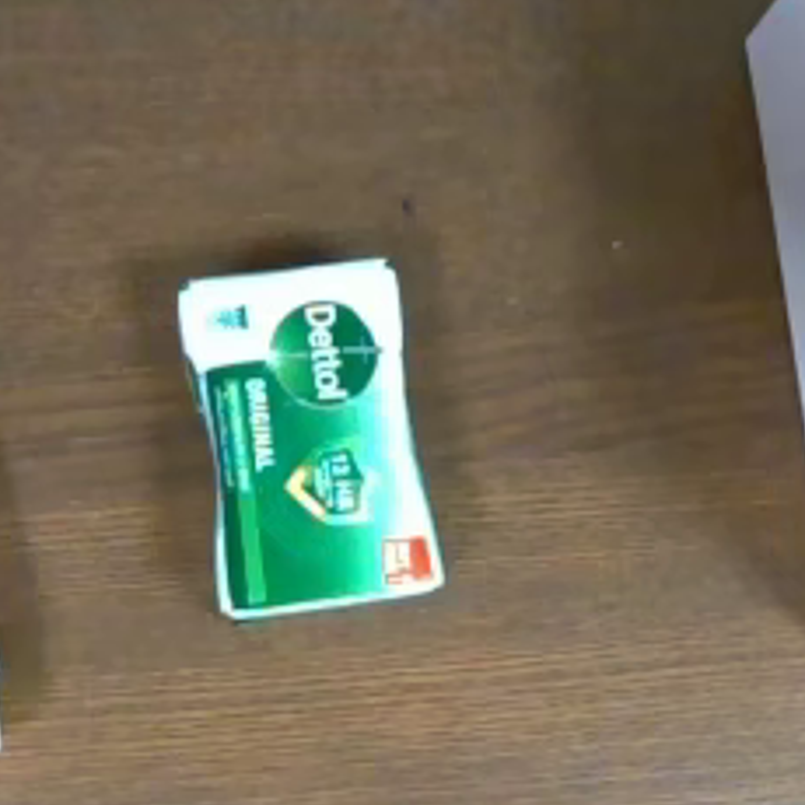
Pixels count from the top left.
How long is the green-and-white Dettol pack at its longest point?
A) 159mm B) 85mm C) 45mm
B) 85mm

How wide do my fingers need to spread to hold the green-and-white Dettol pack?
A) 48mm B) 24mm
A) 48mm

